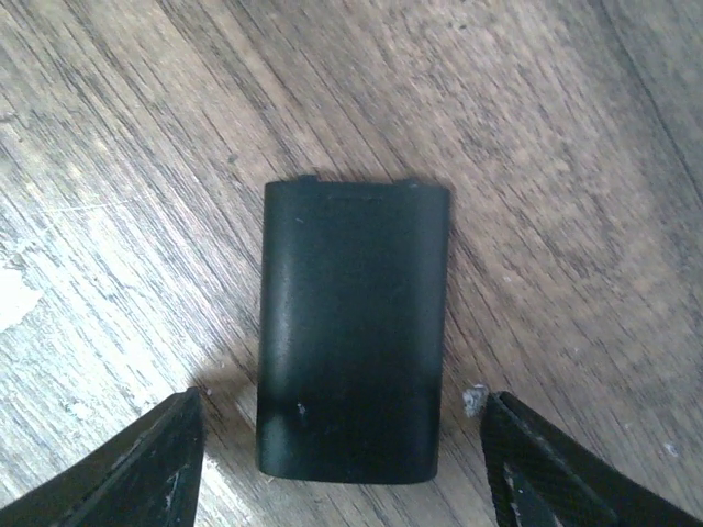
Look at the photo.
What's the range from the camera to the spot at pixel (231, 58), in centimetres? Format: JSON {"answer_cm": 9.1}
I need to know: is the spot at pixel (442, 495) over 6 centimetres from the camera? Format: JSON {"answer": true}
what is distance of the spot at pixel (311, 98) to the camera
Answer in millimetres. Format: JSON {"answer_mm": 91}
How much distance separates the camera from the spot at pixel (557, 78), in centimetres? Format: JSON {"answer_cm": 8.9}
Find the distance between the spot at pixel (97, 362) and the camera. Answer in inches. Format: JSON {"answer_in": 3.9}
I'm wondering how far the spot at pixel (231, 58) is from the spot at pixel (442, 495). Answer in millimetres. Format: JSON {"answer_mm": 109}
